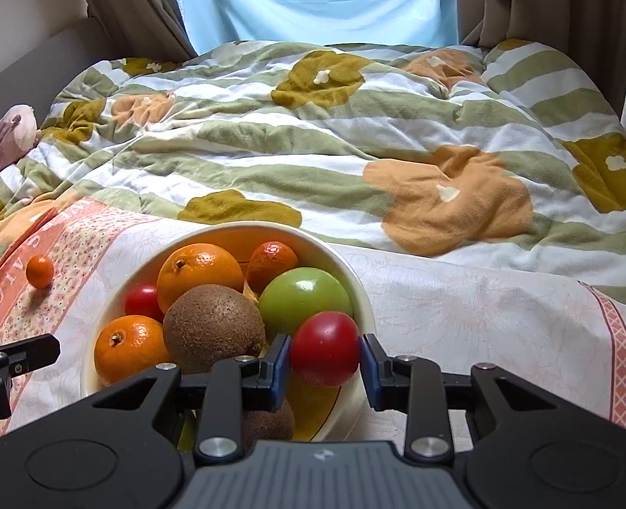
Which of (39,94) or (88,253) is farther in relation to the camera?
(39,94)

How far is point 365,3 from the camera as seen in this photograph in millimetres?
1107

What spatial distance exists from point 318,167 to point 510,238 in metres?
0.35

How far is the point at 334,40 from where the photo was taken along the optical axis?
124.8 centimetres

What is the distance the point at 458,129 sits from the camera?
0.63 metres

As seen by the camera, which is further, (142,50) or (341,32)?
(142,50)

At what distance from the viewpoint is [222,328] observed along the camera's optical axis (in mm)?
167

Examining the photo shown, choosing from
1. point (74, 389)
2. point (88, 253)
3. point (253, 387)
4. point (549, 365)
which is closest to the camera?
point (253, 387)

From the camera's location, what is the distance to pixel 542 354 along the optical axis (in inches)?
7.62

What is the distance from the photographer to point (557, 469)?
4.1cm

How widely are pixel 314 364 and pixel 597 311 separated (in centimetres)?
21.6

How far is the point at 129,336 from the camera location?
200 mm

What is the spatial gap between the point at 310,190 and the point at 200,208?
0.714ft

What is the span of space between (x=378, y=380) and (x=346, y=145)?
0.64m

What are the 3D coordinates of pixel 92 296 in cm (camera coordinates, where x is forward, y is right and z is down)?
(30.1, -21.4, 4.0)

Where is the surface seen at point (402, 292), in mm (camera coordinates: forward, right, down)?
(248, 63, 26)

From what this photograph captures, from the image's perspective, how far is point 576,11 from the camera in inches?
26.67
